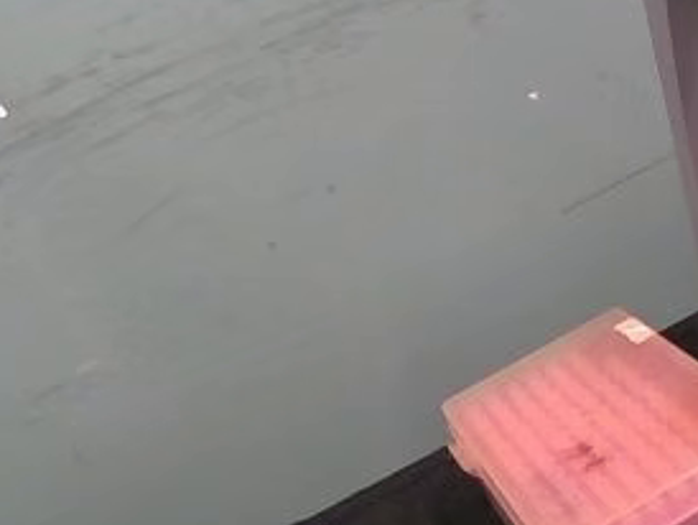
Find the distance between point (564, 452) and the camera. I need it in centimeters. No need to be exact.
31
Depth reading at point (59, 324)? I need it in centimeters. No need to be exact.
67
Quick one: depth of point (638, 42)? I need it in centimeters. No need to be exact.
68
